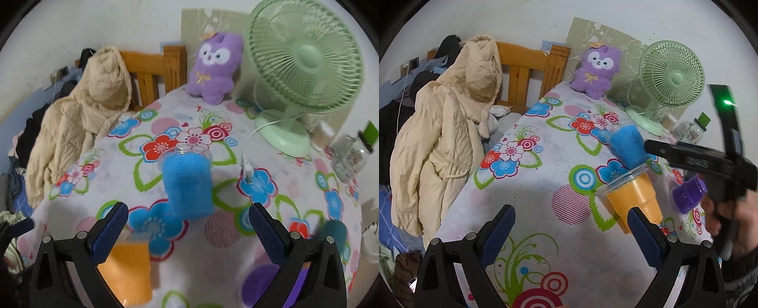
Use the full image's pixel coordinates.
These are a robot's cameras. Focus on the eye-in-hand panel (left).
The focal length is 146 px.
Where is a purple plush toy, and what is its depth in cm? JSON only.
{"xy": [213, 68], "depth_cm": 31.4}
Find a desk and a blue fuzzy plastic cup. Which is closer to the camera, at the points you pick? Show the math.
Desk: pixel (114, 170), depth ≈ 23.5 cm
Blue fuzzy plastic cup: pixel (187, 183), depth ≈ 16.2 cm
Depths: 16.2 < 23.5
Closer: blue fuzzy plastic cup
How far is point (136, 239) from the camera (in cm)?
16.8
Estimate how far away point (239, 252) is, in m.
0.16
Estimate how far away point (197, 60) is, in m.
0.33
